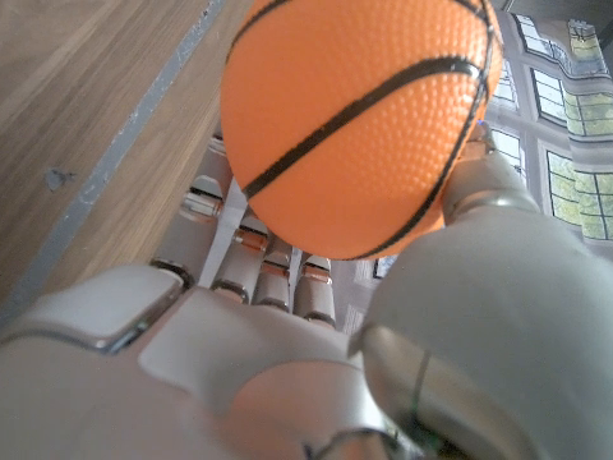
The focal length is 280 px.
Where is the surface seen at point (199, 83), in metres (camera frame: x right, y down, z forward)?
(-0.137, -0.173, 0.368)

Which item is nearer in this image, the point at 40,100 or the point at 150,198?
the point at 40,100

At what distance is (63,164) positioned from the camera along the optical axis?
207 millimetres

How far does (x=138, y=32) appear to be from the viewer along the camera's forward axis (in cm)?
25.2

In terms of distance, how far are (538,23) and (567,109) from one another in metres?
0.381

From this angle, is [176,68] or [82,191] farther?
[176,68]

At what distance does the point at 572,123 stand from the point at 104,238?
98.3cm

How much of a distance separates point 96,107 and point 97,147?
0.094 ft

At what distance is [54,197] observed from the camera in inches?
8.07

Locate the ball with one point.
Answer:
[362, 118]

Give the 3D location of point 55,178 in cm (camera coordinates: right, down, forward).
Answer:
(-18.2, -3.4, 20.3)

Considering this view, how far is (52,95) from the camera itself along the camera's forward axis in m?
0.190

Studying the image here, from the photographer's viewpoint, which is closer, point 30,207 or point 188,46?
point 30,207

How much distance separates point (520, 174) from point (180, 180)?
0.659 meters

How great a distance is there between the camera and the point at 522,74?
76.7cm

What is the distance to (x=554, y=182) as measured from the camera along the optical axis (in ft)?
2.014

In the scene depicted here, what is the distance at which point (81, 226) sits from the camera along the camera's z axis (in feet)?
0.762

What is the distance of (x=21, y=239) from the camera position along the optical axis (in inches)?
7.38
